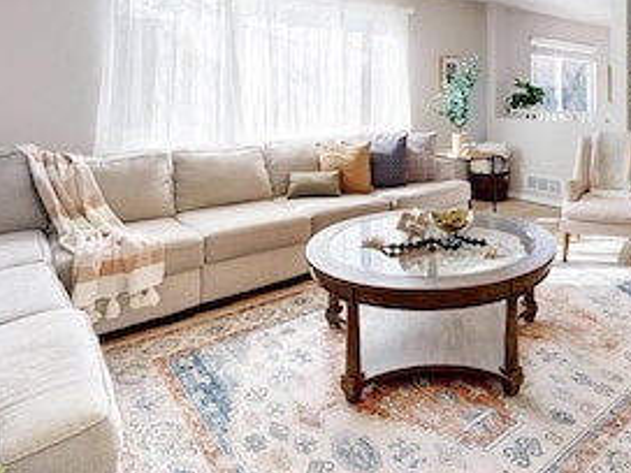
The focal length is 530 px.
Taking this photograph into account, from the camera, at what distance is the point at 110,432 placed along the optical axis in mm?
1622

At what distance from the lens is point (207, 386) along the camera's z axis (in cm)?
251

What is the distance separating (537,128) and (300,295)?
11.5 feet

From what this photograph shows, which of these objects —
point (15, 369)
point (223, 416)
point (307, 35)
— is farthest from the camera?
point (307, 35)

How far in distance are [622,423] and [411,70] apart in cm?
416

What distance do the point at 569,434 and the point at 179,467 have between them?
1304mm

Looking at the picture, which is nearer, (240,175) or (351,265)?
(351,265)

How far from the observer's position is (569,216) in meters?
3.40

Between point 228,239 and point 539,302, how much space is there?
1.81 meters

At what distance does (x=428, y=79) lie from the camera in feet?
17.6

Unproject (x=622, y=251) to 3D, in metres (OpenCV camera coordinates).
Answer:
(2.28, 0.13, 3.55)

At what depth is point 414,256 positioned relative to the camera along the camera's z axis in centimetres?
245

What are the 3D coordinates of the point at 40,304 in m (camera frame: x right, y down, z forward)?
(-0.96, 0.22, 2.41)

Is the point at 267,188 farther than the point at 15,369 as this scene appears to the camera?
Yes

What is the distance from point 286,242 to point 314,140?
1.32m

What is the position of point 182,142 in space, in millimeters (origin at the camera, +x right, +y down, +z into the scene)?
(-904, -736, 4299)

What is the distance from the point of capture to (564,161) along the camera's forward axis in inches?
201

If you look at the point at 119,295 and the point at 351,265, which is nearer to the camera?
the point at 351,265

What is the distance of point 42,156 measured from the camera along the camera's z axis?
11.6 ft

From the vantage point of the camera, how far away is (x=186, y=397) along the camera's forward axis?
2.45 metres

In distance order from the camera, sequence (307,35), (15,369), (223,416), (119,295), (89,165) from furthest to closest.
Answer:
1. (307,35)
2. (89,165)
3. (119,295)
4. (223,416)
5. (15,369)

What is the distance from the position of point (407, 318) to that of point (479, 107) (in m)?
3.75

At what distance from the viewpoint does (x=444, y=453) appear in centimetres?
184
